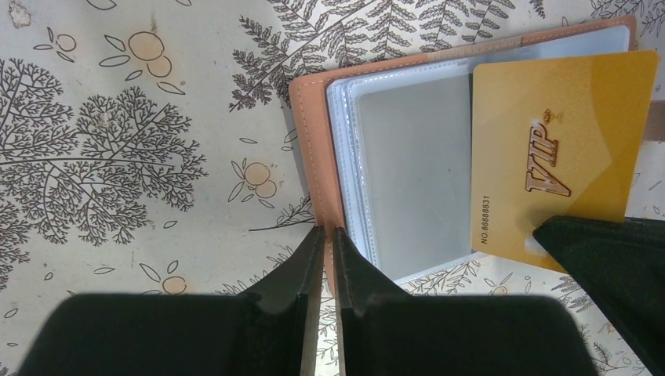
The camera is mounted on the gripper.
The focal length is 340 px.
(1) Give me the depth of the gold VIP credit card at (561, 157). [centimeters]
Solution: Approximately 12.4 centimeters
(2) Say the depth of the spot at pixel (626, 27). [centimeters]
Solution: Approximately 14.5 centimeters
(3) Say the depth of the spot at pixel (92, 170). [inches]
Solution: Approximately 4.9 inches
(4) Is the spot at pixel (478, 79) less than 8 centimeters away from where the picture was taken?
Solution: No
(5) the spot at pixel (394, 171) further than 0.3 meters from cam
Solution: No
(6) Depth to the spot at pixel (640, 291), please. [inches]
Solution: Approximately 4.5 inches
